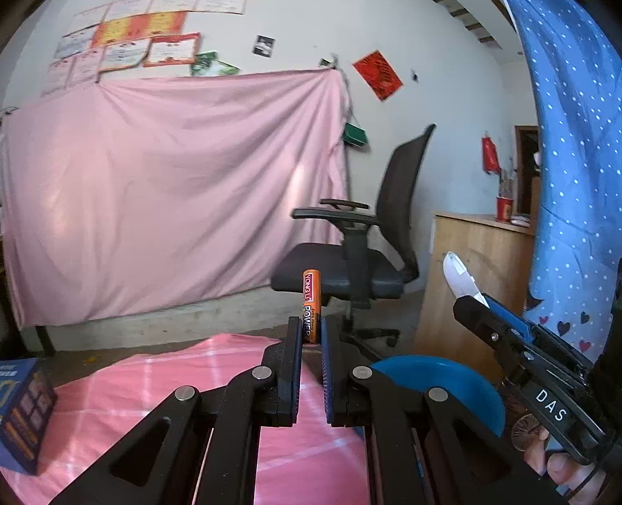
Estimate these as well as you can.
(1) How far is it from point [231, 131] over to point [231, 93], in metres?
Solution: Measured point to point, point [231, 131] and point [231, 93] are 0.197 m apart.
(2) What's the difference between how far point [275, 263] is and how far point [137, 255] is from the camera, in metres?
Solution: Along the optical axis, point [275, 263] lies beyond point [137, 255] by 0.289 m.
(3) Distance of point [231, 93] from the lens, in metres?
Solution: The z-distance from the camera to point [231, 93] is 0.938 m.
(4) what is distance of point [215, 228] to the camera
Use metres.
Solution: Point [215, 228] has a depth from the camera of 1.051 m.
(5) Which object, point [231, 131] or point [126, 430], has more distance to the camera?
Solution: Seen from the camera, of point [231, 131] and point [126, 430] the further one is point [231, 131].
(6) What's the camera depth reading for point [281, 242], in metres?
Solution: Looking through the camera, point [281, 242] is about 1.185 m away.
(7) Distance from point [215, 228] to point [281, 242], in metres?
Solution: Going straight from point [281, 242] to point [215, 228] covers 0.321 m.
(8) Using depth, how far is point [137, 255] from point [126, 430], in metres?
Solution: Measured in 3D, the distance from point [137, 255] to point [126, 430] is 0.945 m.
